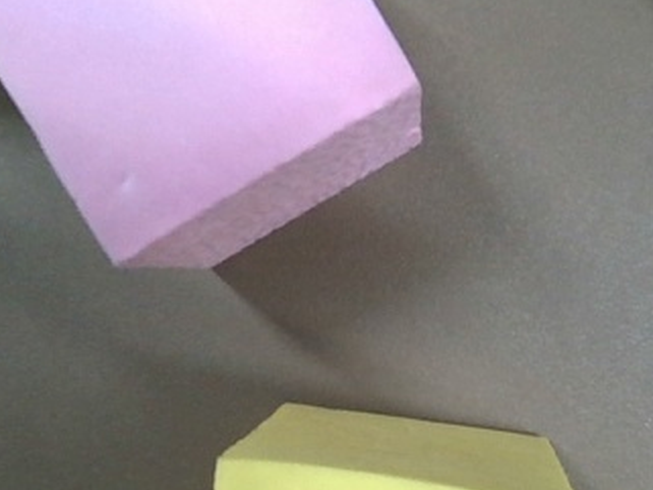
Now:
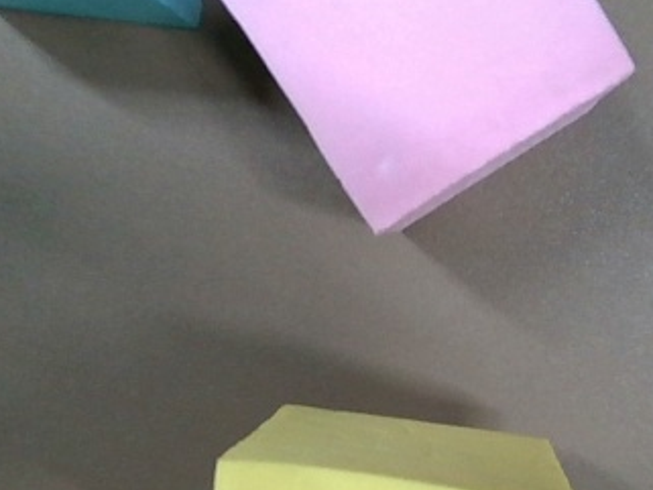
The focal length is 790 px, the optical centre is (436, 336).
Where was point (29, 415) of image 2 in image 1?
out of view
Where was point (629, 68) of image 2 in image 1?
[413, 83]
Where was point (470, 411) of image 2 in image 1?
hidden
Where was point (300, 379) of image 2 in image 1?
[92, 434]
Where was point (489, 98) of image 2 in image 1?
[250, 111]
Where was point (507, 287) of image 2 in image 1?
[330, 336]
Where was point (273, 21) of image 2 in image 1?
out of view
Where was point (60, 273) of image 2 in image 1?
out of view
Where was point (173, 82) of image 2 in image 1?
out of view
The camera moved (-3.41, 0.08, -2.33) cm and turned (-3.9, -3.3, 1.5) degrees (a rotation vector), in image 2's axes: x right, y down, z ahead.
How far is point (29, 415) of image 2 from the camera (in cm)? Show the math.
In image 1: out of view, so can't triangulate
Depth: about 22.5 cm
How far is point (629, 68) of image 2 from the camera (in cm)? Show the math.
In image 1: (413, 83)
Lens distortion: small
Corrected for the turn = (413, 83) rotated by (3.9, 3.3, -1.5) degrees = (451, 22)
Shift in x = 451 - 629 = -178 px
Pixels from centre = 451 - 436 = 15 px
Depth = (focal length * move right - pixels from centre * move ahead) / shift = (790 * (-3.41) - 15 * (-2.33)) / (-178) = (-2693.9 - (-34.95)) / (-178) = -2658.95 / (-178) = 14.9 cm
